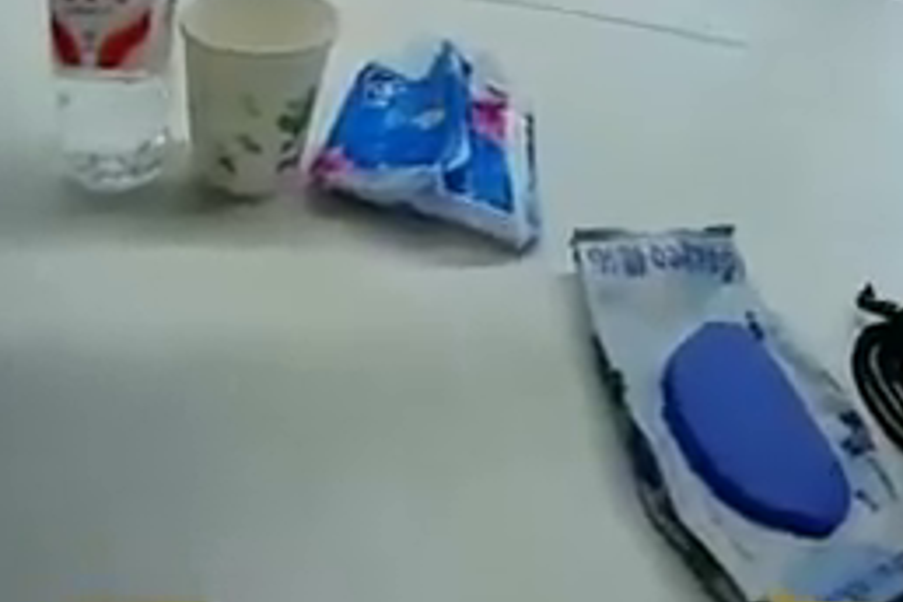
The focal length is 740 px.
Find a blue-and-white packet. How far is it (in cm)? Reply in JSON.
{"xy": [435, 141], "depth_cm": 35.9}
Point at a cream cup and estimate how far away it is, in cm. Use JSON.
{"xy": [257, 82], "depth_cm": 27.6}
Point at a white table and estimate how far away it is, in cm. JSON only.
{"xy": [397, 467], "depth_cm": 24.4}
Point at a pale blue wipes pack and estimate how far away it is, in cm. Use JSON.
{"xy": [747, 418], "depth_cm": 29.0}
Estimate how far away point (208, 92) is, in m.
0.279
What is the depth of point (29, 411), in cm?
21.3
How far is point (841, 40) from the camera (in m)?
0.859
